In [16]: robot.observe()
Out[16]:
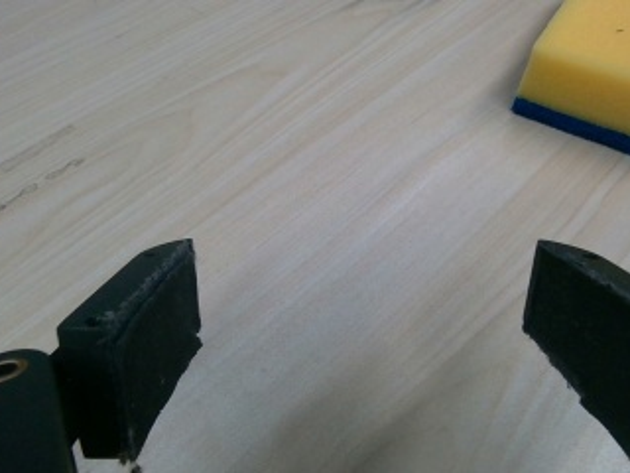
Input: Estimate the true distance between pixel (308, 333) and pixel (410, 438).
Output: 4.7 centimeters
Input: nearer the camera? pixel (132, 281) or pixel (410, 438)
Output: Pixel (132, 281)
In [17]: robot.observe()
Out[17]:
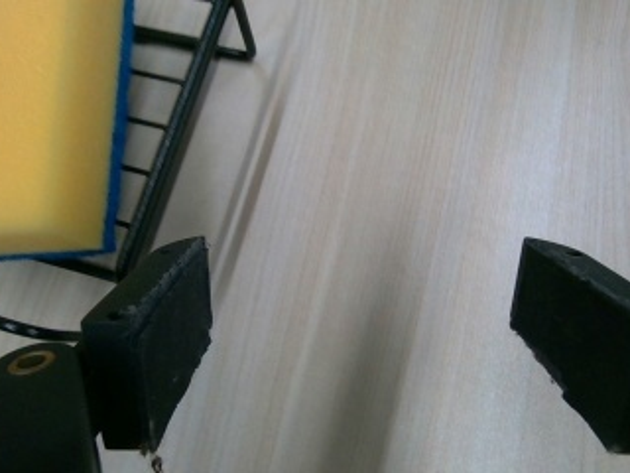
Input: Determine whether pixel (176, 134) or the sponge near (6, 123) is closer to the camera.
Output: The sponge near (6, 123)
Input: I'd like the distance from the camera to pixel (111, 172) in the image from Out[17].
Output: 13.3 centimeters
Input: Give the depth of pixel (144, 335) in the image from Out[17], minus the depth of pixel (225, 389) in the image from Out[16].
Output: -7.8 centimeters
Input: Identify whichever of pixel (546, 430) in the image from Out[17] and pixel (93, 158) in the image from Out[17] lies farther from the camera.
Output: Pixel (546, 430) in the image from Out[17]
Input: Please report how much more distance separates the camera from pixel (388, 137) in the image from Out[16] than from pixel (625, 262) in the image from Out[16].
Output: 4.4 centimeters
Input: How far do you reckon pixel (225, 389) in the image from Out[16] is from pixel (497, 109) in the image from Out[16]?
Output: 17.2 centimeters
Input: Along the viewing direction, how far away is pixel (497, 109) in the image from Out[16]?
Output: 20.1 centimeters
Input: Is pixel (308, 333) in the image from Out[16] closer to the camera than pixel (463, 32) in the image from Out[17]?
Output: Yep
